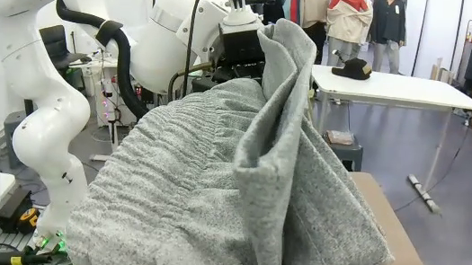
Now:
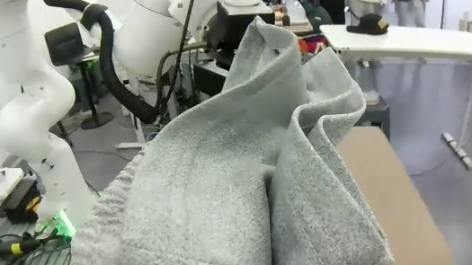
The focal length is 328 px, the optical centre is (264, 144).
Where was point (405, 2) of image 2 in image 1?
[383, 44]
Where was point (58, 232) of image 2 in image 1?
[61, 248]
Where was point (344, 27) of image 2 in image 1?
[330, 69]
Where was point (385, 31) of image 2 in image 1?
[367, 77]
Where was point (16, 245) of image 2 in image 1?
[17, 258]
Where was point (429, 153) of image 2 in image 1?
[394, 193]
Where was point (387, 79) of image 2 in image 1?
[355, 118]
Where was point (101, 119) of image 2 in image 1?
hidden
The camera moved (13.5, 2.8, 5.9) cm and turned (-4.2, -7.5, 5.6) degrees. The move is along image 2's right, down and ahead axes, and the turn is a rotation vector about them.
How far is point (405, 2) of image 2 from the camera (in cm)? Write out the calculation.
Match in image 1: (383, 44)
Lens distortion: too large to triangulate
Depth ≈ 372.0 cm
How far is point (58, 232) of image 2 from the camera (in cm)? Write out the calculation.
Match in image 1: (61, 248)
Lens distortion: too large to triangulate
Depth ≈ 70.3 cm
